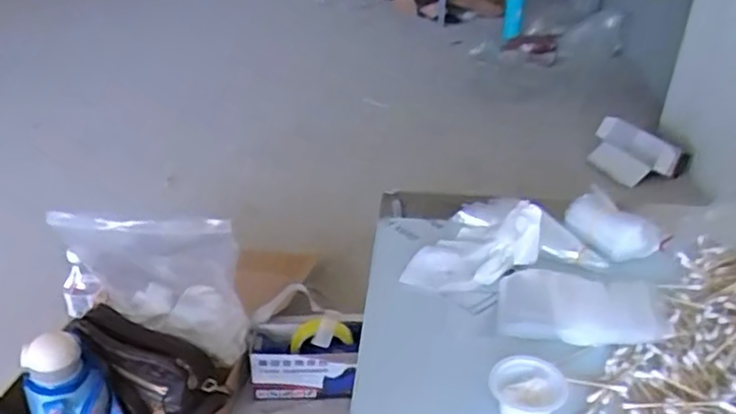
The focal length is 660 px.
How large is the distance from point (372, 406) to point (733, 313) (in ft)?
1.01

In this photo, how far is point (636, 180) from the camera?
5.733ft

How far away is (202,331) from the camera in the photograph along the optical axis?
1.04 metres

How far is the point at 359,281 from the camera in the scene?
1450 millimetres

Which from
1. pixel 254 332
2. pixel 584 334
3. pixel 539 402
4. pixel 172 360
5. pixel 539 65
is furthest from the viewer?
pixel 539 65

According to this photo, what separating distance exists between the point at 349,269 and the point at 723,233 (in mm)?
941

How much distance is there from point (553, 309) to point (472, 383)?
9.4 cm

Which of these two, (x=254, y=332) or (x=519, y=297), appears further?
(x=254, y=332)

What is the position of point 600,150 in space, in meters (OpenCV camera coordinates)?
(0.679, -0.165, 1.916)

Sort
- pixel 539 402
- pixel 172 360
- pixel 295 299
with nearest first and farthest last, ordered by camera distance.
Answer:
pixel 539 402 → pixel 172 360 → pixel 295 299

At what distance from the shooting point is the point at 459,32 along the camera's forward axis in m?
2.64

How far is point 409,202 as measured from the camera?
76.1cm

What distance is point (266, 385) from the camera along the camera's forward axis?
1.09m

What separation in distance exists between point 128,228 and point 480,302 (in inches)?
22.54

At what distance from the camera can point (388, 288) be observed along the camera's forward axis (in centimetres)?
61.7

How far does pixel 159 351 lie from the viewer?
0.95 m

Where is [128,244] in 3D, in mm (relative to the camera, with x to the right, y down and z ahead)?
(-353, 55, 969)

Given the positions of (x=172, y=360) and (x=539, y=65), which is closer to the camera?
(x=172, y=360)

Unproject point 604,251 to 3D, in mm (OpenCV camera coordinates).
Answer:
(230, 43, 637)

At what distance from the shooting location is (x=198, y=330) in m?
1.04

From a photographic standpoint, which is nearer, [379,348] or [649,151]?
[379,348]

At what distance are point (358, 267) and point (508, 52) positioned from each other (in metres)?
1.33

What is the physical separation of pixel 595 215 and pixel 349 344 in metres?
0.53
